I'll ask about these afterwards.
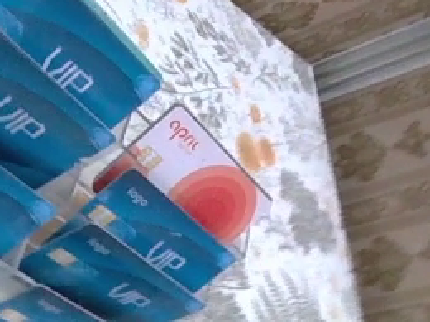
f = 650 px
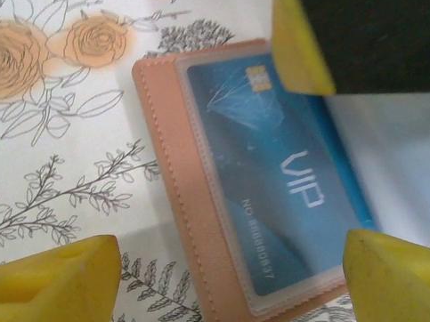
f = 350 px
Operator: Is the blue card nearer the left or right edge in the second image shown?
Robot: Right
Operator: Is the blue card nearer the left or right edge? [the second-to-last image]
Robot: Left
